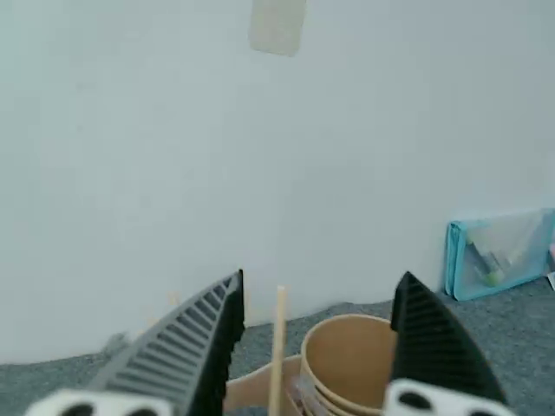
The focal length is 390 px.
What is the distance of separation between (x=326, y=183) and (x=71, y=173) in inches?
10.40

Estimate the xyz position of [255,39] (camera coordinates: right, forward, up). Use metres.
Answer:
(-0.021, 0.366, 0.158)

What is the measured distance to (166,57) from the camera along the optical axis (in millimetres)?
347

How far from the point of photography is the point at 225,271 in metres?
0.459

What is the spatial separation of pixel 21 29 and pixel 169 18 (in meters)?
0.114

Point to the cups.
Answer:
[347, 358]

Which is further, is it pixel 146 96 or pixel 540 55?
pixel 540 55

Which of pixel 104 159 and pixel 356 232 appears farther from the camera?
pixel 356 232

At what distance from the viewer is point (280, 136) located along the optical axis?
41.5 cm

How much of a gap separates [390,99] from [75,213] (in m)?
0.350

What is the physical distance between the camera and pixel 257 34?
36.5cm

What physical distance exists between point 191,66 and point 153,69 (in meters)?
0.034

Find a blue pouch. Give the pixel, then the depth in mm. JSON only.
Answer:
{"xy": [499, 256], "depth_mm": 565}

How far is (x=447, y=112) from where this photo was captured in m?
0.469

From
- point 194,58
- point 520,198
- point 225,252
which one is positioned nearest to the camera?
point 194,58

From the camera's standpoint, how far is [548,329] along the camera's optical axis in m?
0.500

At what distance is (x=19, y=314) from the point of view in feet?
1.298

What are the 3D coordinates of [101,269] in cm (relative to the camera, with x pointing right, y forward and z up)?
(-18.4, 40.8, -6.3)

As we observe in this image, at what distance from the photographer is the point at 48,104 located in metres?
0.332
